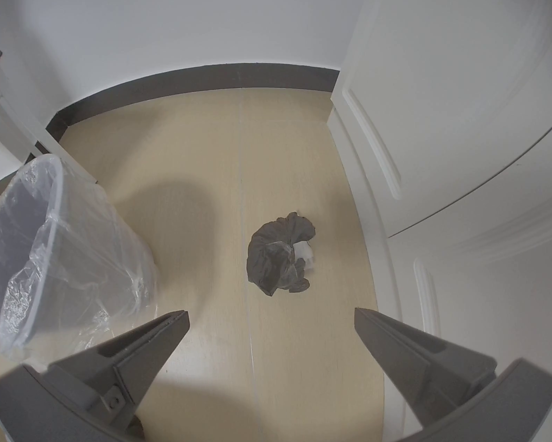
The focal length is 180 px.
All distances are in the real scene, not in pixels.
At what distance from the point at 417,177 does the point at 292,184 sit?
258mm

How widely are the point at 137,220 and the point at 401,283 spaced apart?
528 mm

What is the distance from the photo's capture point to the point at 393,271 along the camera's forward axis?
277 mm

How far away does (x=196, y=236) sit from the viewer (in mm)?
342

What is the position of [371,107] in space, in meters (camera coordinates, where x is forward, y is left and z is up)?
(0.280, -0.180, 0.210)

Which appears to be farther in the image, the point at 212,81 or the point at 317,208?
the point at 212,81

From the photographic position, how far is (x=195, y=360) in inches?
9.96

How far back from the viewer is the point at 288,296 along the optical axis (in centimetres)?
31.9

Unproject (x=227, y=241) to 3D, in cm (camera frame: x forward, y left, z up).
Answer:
(34.5, 9.5, -4.1)

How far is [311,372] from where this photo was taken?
0.877ft

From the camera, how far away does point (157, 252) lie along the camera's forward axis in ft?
1.045

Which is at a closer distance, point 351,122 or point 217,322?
point 217,322

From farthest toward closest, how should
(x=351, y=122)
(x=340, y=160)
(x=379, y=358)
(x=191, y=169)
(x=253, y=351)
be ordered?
(x=340, y=160)
(x=191, y=169)
(x=351, y=122)
(x=253, y=351)
(x=379, y=358)

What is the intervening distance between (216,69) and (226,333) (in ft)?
2.405

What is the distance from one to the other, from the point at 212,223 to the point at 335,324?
31.4 centimetres

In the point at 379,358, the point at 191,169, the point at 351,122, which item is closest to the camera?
the point at 379,358

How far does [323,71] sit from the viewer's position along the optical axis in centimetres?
51.4

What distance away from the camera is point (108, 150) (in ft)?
1.313

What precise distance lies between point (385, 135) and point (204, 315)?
444mm

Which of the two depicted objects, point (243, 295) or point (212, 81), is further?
point (212, 81)

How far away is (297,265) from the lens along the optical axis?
0.260 m

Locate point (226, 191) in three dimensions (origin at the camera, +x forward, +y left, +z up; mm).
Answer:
(386, 109, 66)

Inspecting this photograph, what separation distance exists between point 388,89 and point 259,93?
458 millimetres
